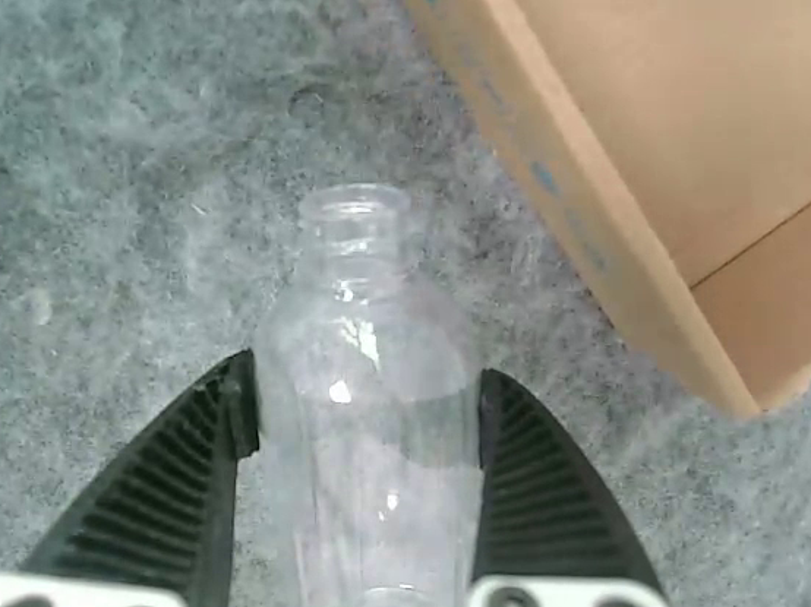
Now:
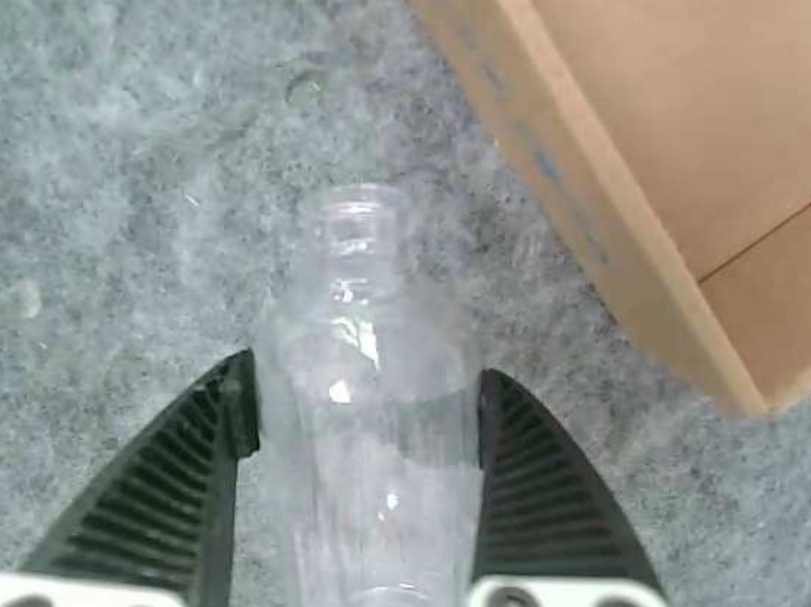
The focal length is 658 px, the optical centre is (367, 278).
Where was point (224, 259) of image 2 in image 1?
[230, 267]
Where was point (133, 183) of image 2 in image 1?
[141, 193]
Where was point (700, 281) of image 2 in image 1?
[693, 286]
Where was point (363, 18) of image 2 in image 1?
[365, 32]
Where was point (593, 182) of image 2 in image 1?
[588, 192]
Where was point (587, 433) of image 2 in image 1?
[585, 435]
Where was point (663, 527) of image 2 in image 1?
[660, 527]
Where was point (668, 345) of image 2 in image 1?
[662, 349]
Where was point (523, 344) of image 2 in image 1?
[522, 348]
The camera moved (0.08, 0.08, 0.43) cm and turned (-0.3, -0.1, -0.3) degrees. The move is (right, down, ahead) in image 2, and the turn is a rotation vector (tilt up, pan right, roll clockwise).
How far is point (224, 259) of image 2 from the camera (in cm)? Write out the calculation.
Match in image 1: (230, 267)
Lens distortion: small
Without the rotation = (230, 267) rotated by (0.3, 0.1, 0.3) degrees = (231, 263)
Shift in x = 231 − 224 = 7 px, too small to triangulate
Depth by eye ≈ 16.9 cm
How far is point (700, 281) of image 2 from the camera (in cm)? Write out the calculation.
Match in image 1: (693, 286)
Lens distortion: small
Without the rotation = (693, 286) rotated by (0.3, 0.1, 0.3) degrees = (694, 284)
Shift in x = 694 − 700 = -6 px, too small to triangulate
Depth by eye ≈ 17.9 cm
